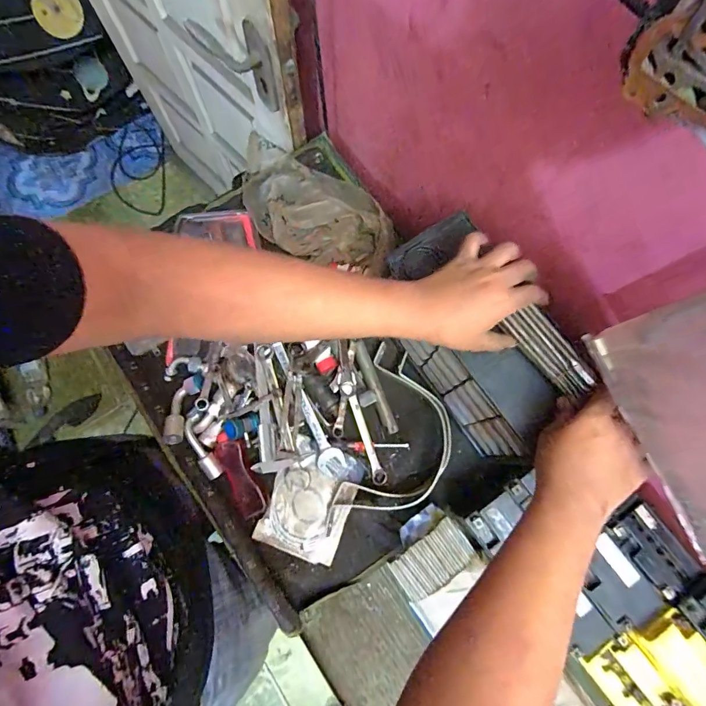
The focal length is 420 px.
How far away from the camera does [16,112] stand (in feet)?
4.838

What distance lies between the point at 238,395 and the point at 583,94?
557 millimetres

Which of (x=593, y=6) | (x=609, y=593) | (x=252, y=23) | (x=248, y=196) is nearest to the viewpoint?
(x=593, y=6)

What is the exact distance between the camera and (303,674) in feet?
3.965

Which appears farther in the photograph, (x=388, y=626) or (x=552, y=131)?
(x=388, y=626)

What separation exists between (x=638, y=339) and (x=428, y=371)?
0.338 meters

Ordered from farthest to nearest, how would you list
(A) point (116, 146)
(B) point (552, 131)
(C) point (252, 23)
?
(A) point (116, 146) → (C) point (252, 23) → (B) point (552, 131)

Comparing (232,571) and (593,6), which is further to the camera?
(232,571)

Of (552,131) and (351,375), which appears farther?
(351,375)

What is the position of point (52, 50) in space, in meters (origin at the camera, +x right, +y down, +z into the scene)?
(-0.956, -0.960, 1.333)

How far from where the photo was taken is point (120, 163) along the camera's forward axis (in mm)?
1593

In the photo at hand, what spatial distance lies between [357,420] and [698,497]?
1.377ft

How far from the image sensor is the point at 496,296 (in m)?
0.412

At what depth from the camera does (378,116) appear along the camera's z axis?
2.166 ft

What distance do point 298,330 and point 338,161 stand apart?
536 millimetres

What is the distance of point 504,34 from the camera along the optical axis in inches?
15.30

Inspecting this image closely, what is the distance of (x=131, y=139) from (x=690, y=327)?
1.862m

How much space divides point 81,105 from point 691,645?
2136 mm

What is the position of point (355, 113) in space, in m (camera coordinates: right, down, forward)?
(0.003, -0.401, 0.702)

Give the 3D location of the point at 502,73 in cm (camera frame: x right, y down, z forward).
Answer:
(14.9, -28.0, 42.0)

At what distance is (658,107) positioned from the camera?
0.227 metres

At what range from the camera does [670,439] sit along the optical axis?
1.135ft

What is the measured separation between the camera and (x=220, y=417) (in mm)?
648
